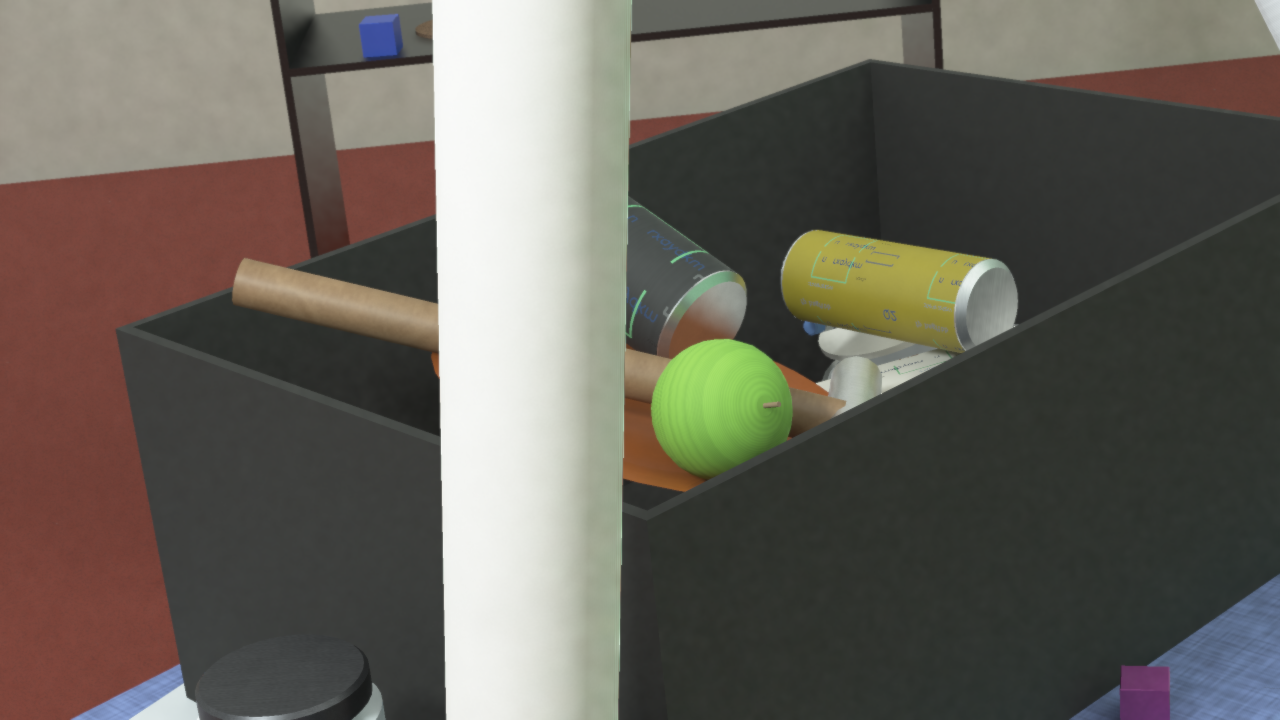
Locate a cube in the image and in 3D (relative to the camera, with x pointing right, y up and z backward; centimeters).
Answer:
(1144, 693), at (25.0, -16.5, -112.0)

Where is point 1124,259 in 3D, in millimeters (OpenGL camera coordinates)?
(308, 64, -1437)

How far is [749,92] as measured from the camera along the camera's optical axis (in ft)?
15.029

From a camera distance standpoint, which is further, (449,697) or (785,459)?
(785,459)

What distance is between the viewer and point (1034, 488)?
1082 mm

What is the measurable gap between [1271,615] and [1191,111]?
1.051ft

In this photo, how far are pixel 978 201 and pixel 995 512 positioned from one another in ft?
1.587

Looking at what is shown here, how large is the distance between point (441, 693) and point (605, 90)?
0.414 metres

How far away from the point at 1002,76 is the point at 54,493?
2.274 m

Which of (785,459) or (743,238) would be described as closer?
(785,459)

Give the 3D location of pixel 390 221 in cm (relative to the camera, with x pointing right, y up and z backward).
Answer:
(-45.3, 25.2, -410.7)

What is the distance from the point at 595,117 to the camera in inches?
28.74

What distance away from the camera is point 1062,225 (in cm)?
146.4

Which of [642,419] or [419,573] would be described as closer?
[419,573]

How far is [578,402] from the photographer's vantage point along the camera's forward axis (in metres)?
0.770

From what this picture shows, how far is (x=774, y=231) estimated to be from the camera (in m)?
1.507

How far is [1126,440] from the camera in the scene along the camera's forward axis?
1130 millimetres

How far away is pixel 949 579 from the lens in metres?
1.049
